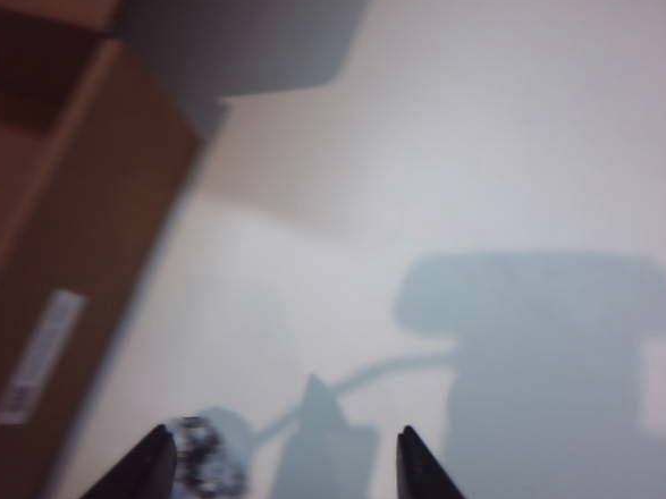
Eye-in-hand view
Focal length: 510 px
Q: Alignment to the box located at (79, 147), two components please: lateral and vertical.
A: left: 70 millimetres and up: 26 millimetres
Q: How far does the hand need to go straight ahead to be even with the box located at (79, 147)?
A: 83 millimetres
